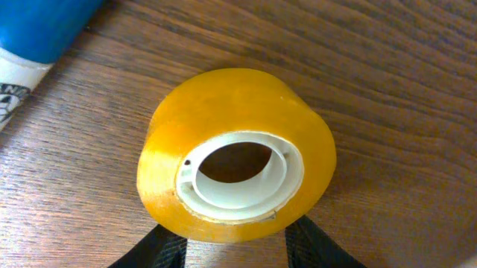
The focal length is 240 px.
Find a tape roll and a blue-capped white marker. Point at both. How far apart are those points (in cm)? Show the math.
Tape roll: at (232, 106), depth ~ 5.8 cm
Blue-capped white marker: at (42, 23), depth ~ 4.6 cm
Difference across the image ~ 3.9 cm
Depth difference = 5.8 - 4.6 = 1.2 cm
Straight-line distance = sqrt(difference across the image**2 + depth difference**2) = sqrt(3.9**2 + 1.2**2) = 4.1 cm
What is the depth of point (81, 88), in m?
0.066
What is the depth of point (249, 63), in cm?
7.0
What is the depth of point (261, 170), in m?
0.090
